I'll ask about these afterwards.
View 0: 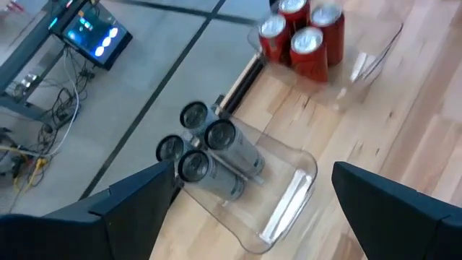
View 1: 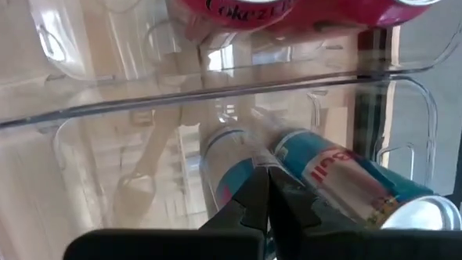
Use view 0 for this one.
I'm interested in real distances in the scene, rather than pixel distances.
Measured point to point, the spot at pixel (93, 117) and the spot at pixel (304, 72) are 2.25 m apart.
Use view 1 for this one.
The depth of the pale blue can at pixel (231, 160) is 0.17 m.
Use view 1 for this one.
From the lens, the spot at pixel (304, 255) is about 0.06 m away.
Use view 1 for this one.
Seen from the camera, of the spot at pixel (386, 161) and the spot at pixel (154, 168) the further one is the spot at pixel (386, 161).
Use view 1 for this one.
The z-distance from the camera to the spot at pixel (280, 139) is 0.22 m.
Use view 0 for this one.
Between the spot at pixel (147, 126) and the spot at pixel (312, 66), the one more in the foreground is the spot at pixel (312, 66).
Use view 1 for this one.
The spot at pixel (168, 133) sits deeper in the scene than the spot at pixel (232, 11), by 0.13 m.
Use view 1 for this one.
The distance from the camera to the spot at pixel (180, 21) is 0.20 m.
